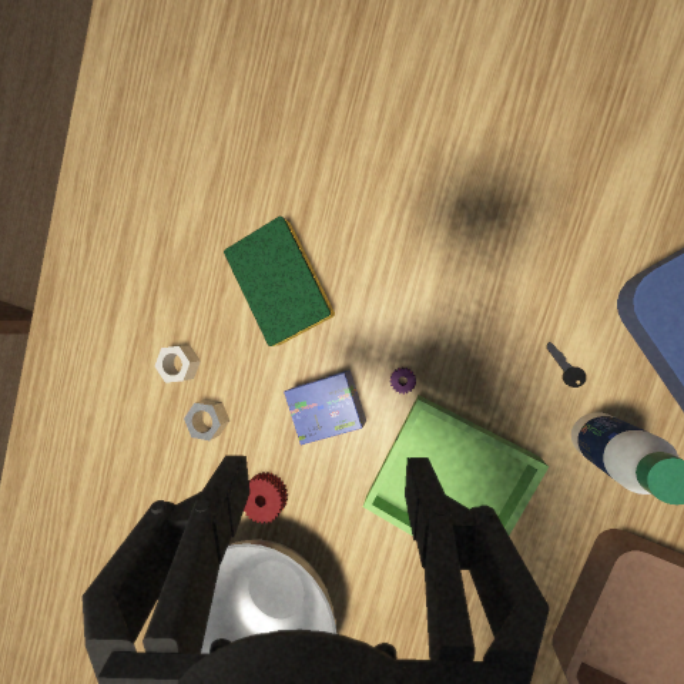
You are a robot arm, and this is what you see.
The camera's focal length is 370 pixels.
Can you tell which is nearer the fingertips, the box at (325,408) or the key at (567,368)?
the box

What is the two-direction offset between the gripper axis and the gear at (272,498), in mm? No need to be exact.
69 mm to the left, then 176 mm down

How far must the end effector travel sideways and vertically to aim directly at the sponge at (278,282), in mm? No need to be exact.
62 mm to the left, then 39 mm up

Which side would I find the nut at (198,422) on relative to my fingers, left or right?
left

